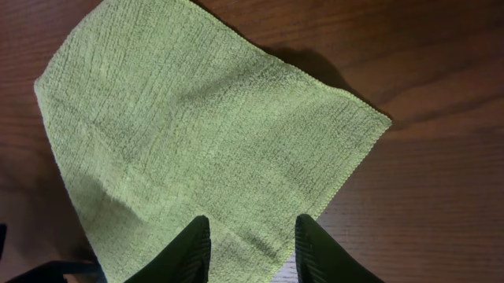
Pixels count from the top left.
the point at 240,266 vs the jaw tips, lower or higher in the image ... lower
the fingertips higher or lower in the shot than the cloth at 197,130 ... lower
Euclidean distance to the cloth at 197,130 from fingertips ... 14.2 centimetres
